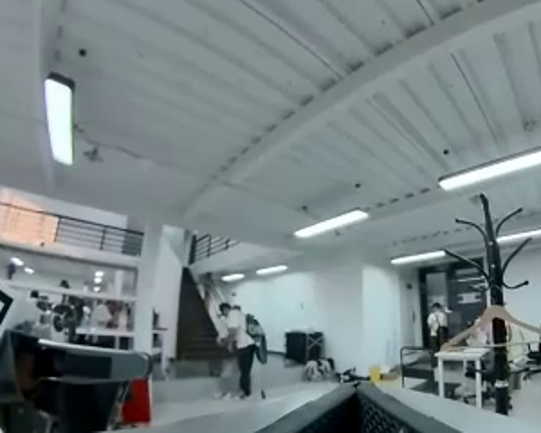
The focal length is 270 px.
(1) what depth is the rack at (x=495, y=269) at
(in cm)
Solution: 78.3
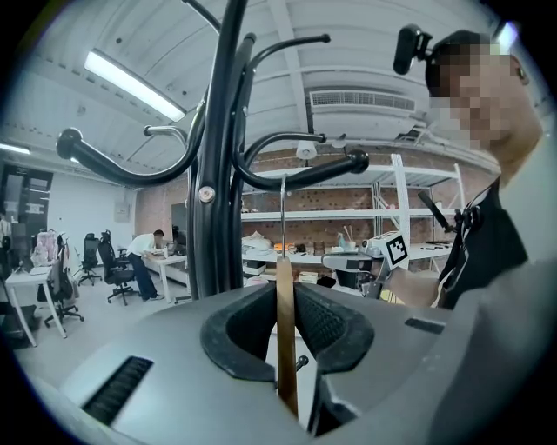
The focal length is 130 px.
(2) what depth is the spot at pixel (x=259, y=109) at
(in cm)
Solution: 147.1
